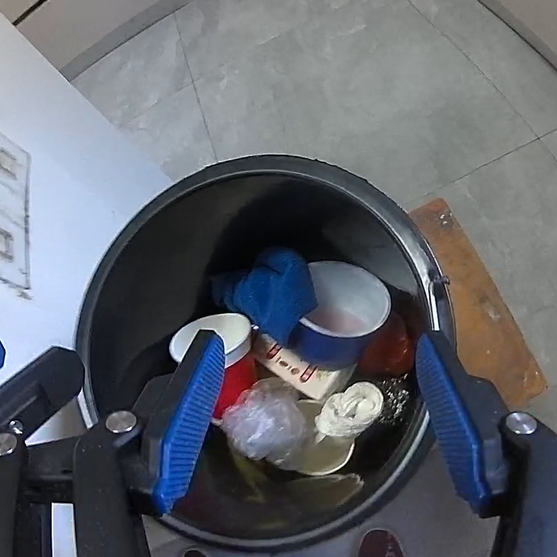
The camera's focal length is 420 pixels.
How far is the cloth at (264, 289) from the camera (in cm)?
34.0
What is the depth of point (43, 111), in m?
0.478
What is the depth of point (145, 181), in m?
0.740
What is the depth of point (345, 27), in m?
1.245
